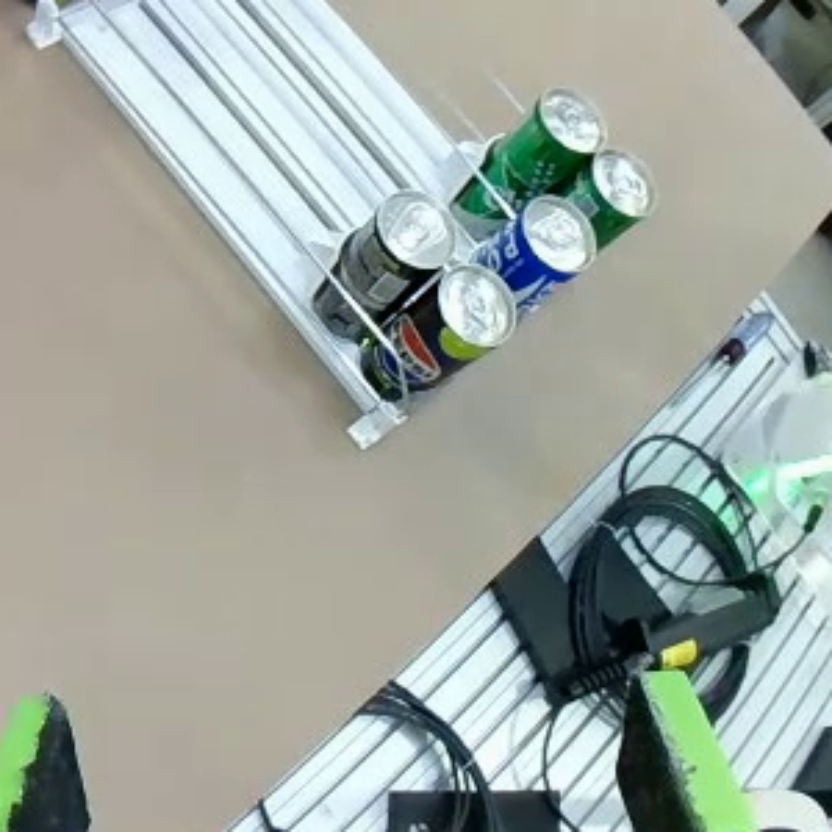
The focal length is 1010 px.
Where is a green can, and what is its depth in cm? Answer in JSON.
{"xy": [614, 192], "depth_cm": 61.0}
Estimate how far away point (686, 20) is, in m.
0.941
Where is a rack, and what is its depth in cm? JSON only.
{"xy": [250, 90], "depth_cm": 70.7}
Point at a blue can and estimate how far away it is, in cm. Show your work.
Position in the image: (542, 248)
Endpoints: (506, 281), (581, 211)
Size in the image = sqrt((581 - 506)^2 + (281 - 211)^2) = 103 px
Actual size ≈ 6.4 cm
Distance = focal length * actual size / size in the image = 1010 * 6.4 / 103 = 62.8 cm
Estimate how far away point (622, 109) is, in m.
0.852
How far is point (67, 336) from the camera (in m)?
0.612
